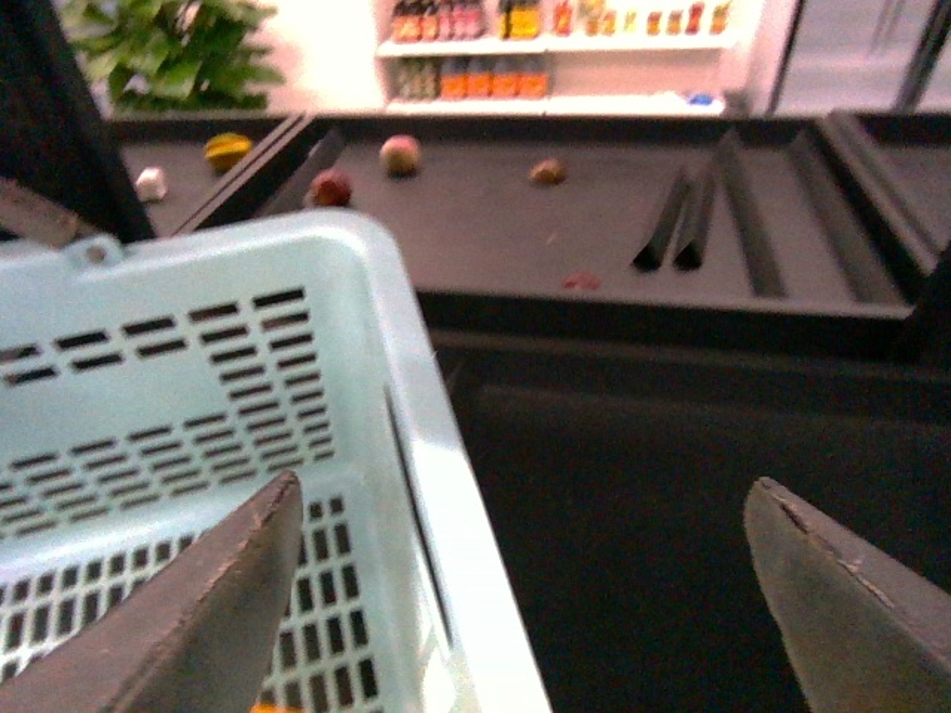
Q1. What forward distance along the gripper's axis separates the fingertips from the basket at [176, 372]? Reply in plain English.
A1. 18.5 cm in the pointing direction.

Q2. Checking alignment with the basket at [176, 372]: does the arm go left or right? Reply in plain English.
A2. Hmm, left.

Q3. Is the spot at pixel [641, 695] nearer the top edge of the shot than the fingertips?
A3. No.

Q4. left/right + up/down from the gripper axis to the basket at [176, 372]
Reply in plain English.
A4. Shift 16.4 cm left and 8.7 cm down.

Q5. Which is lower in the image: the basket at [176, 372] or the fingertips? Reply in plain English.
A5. The fingertips are lower in the image.

